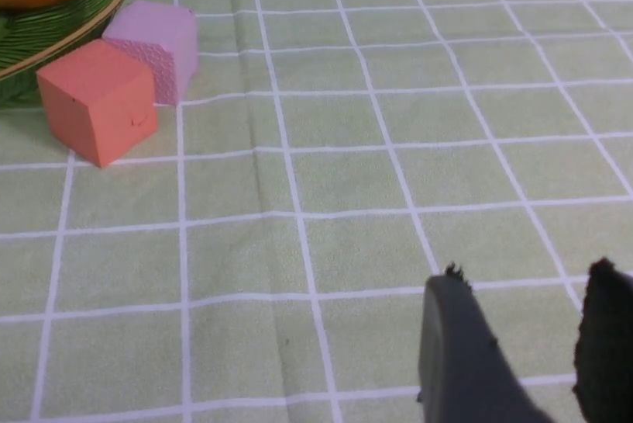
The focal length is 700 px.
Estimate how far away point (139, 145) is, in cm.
34.1
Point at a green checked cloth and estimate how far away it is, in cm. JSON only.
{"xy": [459, 105], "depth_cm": 37.2}
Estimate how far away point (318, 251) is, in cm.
29.6
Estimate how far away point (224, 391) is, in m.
0.248
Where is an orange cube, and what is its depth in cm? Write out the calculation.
Pixel: (94, 84)
Edge pixels: (50, 128), (153, 75)
Size in pixels = sqrt((153 - 50)^2 + (128 - 75)^2) = 116 px
Actual size ≈ 5.6 cm
Distance = focal length * actual size / size in pixels = 700 * 5.6 / 116 = 33.8 cm
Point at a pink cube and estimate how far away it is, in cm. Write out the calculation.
Pixel: (153, 28)
Edge pixels: (129, 4), (190, 76)
Size in pixels = sqrt((190 - 129)^2 + (76 - 4)^2) = 94 px
Actual size ≈ 4.8 cm
Distance = focal length * actual size / size in pixels = 700 * 4.8 / 94 = 35.7 cm
